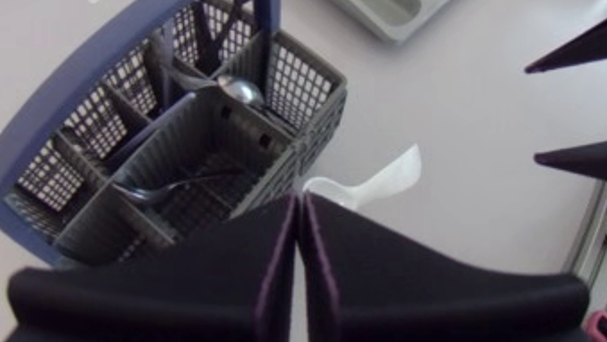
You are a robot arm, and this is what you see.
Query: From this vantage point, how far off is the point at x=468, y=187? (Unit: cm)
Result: 39.4 centimeters
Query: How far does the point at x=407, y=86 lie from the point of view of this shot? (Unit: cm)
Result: 42.9 centimeters
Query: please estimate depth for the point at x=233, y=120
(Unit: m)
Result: 0.291 meters
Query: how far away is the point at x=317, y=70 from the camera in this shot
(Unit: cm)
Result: 28.9 centimeters
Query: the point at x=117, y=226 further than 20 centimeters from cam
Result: yep
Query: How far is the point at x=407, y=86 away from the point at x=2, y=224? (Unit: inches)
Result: 15.6 inches
